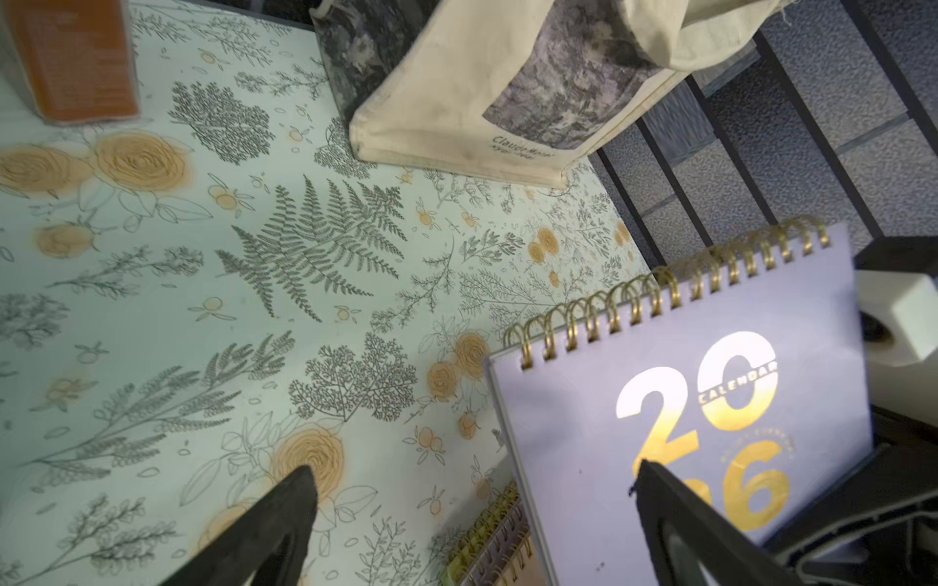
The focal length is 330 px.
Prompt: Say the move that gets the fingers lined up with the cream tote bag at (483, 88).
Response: Right 8 millimeters, up 105 millimeters

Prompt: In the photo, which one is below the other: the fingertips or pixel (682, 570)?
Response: Pixel (682, 570)

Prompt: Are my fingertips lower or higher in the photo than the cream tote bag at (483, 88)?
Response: Lower

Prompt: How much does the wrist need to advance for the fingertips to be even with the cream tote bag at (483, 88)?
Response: 241 millimeters

